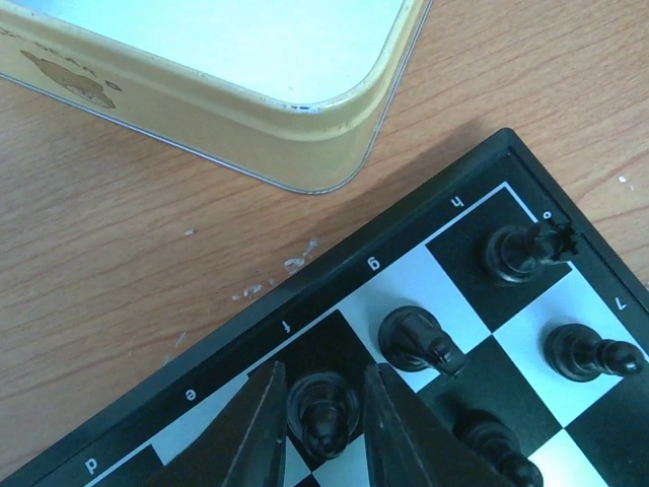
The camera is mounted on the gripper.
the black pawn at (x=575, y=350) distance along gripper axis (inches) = 0.5
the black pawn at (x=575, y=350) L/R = right
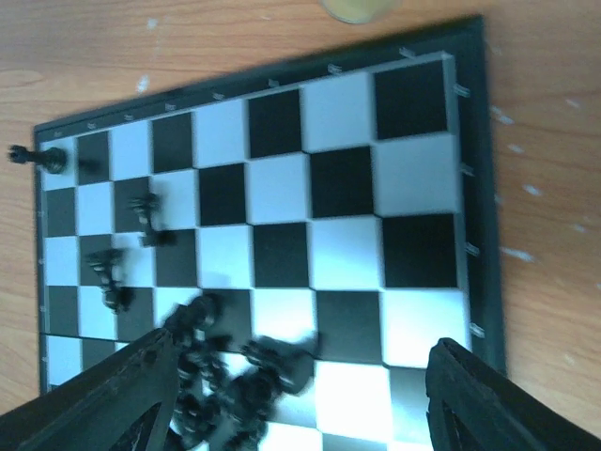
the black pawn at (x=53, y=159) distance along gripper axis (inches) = 5.9
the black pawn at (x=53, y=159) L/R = left
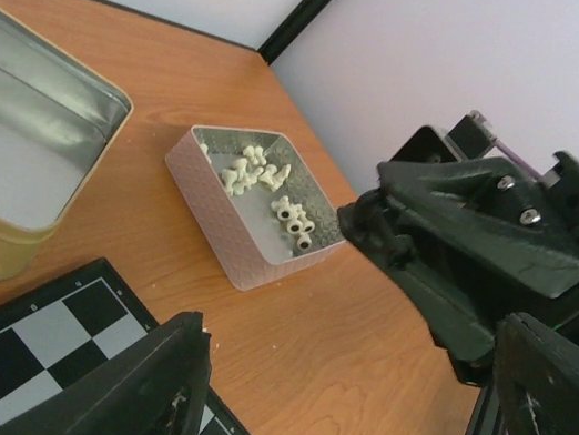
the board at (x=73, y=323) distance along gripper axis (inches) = 5.4
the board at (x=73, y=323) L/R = left
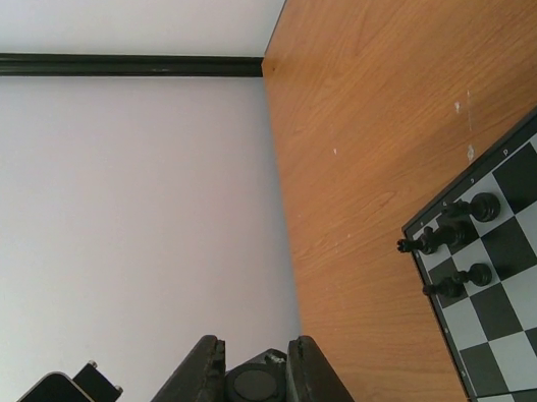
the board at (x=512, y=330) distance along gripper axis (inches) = 4.7
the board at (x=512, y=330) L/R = right
